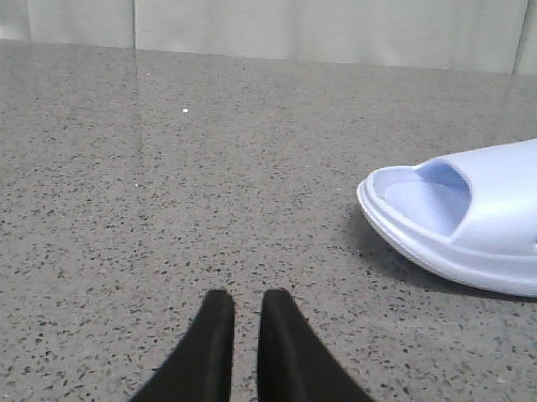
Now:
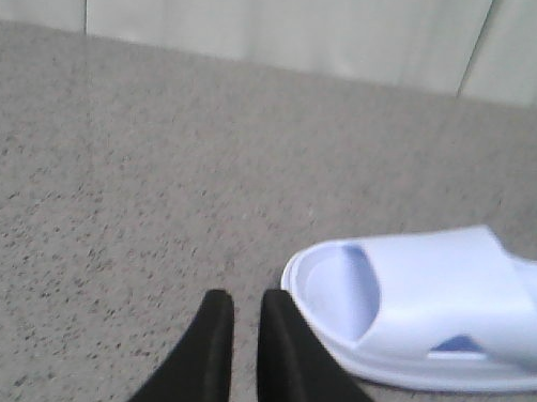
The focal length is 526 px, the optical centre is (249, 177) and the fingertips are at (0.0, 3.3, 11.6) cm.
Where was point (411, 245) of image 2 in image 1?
[498, 151]
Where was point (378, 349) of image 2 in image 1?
[476, 242]
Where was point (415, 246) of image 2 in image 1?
[503, 151]
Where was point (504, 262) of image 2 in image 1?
out of view
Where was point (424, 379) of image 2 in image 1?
[534, 280]
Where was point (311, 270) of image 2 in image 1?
[387, 188]
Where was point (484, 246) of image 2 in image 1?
out of view
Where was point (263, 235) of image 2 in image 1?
[329, 179]
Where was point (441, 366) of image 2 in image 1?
out of view
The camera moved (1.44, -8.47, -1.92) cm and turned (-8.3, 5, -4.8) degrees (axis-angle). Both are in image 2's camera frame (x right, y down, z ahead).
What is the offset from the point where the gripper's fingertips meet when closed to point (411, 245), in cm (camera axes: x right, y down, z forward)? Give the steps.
In image 1: (498, 151)
Lens distortion: small
With the camera's turn undone = (498, 151) rotated by (8.3, -5, 4.8) degrees = (451, 95)
Shift in y = 95 - 245 = -150 px
Pixels from centre = 95 - 177 = -82 px
Depth = (focal length * move down - pixels from centre * move ahead) / shift = (526 * (-8.47) - (-82) * (-1.92)) / (-150) = (-4455.22 - 157.44) / (-150) = -4612.66 / (-150) = 30.8 cm
Right of the camera = (x - centre x) * depth / focal length = (411 - 249) * 30.8 / 526 = 9.5 cm
Down from the camera = (y - centre y) * depth / focal length = (245 - 177) * 30.8 / 526 = 4.0 cm
Offset = (right, down, depth) - fingertips = (9.5, 4.0, 30.8) - (0.0, 3.3, 11.6) = (9.5, 0.7, 19.2) cm
Between the fingers? no
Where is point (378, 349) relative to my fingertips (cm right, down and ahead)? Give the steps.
In image 1: (476, 242)
Lens distortion: small
With the camera's turn undone = (476, 242) rotated by (8.3, -5, 4.8) degrees = (419, 181)
Shift in y = 181 - 349 = -168 px
Pixels from centre = 181 - 177 = 4 px
Depth = (focal length * move down - pixels from centre * move ahead) / shift = (526 * (-8.47) - 4 * (-1.92)) / (-168) = (-4455.22 - (-7.68)) / (-168) = -4447.54 / (-168) = 26.5 cm
Right of the camera = (x - centre x) * depth / focal length = (378 - 249) * 26.5 / 526 = 6.5 cm
Down from the camera = (y - centre y) * depth / focal length = (349 - 177) * 26.5 / 526 = 8.7 cm
Offset = (right, down, depth) - fingertips = (6.5, 8.7, 26.5) - (0.0, 3.3, 11.6) = (6.5, 5.4, 14.9) cm
Between the fingers? no
